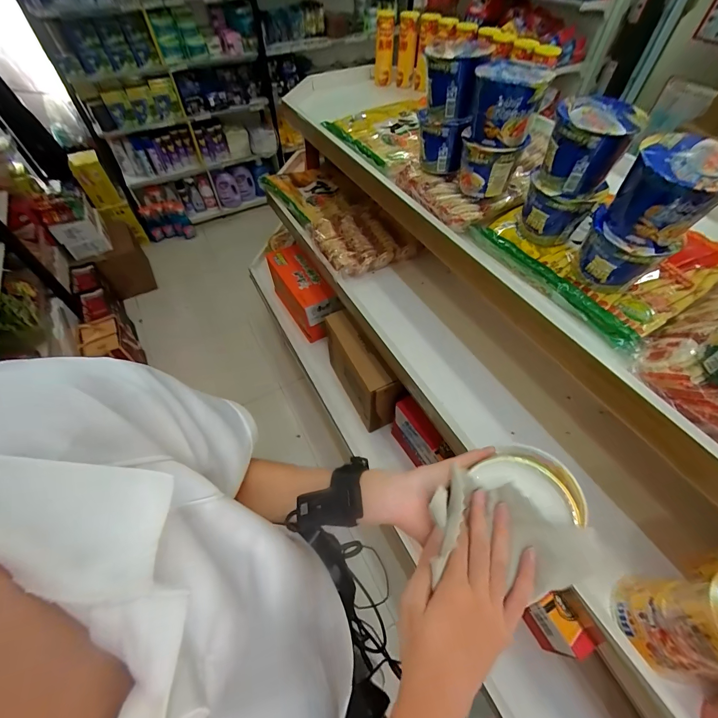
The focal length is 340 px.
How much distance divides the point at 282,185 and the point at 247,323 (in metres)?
0.750

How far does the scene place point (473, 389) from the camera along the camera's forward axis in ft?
3.072

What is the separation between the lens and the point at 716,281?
2.033 feet

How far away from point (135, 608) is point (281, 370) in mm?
1751

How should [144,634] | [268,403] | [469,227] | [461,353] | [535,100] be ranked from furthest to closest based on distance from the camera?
[268,403] > [461,353] > [469,227] > [535,100] > [144,634]

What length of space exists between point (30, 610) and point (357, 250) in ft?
3.559

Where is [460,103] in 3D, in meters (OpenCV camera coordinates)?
(0.203, -0.513, 0.680)

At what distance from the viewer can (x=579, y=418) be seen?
85.8cm

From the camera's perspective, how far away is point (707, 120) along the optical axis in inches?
59.97

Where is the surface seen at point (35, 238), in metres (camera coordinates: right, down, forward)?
(-1.979, -0.735, 2.071)

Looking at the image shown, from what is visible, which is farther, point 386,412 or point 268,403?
point 268,403

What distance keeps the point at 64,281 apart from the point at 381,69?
6.581ft

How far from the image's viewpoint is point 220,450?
355mm

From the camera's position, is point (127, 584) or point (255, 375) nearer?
point (127, 584)

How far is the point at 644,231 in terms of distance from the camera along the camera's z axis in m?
0.504

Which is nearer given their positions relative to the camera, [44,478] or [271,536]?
[44,478]

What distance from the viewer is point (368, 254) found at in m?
1.083

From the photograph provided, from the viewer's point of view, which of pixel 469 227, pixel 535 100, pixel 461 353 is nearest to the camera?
pixel 535 100

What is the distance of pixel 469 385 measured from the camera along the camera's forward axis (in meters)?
0.946

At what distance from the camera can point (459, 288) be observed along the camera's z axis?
1.061 meters

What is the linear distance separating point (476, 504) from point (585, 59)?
9.033ft

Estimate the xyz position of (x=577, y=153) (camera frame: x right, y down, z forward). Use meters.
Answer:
(0.343, -0.324, 0.533)

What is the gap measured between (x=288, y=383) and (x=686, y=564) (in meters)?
1.624
